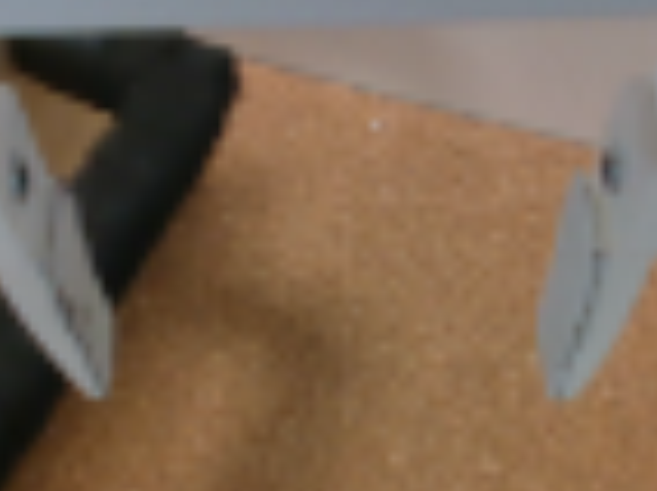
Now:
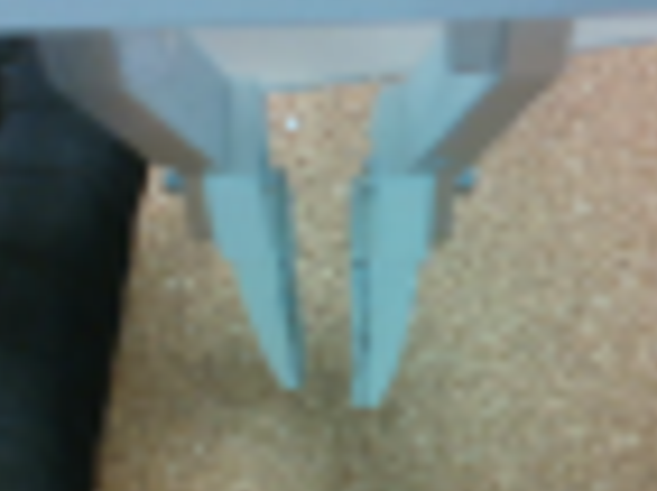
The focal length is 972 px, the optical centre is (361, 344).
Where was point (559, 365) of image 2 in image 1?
[474, 400]
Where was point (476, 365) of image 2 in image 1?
[415, 375]
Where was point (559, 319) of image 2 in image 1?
[492, 366]
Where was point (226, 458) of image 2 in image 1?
[208, 368]
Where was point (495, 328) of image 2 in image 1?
[442, 353]
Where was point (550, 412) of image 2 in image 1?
[449, 431]
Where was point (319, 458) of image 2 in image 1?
[272, 395]
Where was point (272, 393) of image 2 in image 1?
[261, 334]
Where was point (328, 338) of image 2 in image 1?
[320, 309]
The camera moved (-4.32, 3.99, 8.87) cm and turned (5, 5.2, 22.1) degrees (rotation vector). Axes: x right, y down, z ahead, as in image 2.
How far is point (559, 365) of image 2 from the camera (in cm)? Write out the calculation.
Same point in image 1: (474, 400)
Lens distortion: small
Corrected for the turn = (474, 400) rotated by (-5, -5.2, -22.1) degrees = (417, 453)
Disparity in x = 417 - 559 = -142 px
Pixels from centre = 417 - 361 = 56 px
Depth = (focal length · move right - pixels from centre · move ahead) / disparity = (972 · (-4.32) - 56 · 8.87) / (-142) = (-4199.04 - 496.72) / (-142) = -4695.76 / (-142) = 33.1 cm
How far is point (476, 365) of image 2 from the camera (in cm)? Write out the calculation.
Same point in image 1: (415, 375)
Lens distortion: small
Corrected for the turn = (415, 375) rotated by (-5, -5.2, -22.1) degrees = (353, 452)
Disparity in x = 353 - 476 = -123 px
Pixels from centre = 353 - 361 = -8 px
Depth = (focal length · move right - pixels from centre · move ahead) / disparity = (972 · (-4.32) - (-8) · 8.87) / (-123) = (-4199.04 - (-70.96)) / (-123) = -4128.08 / (-123) = 33.6 cm
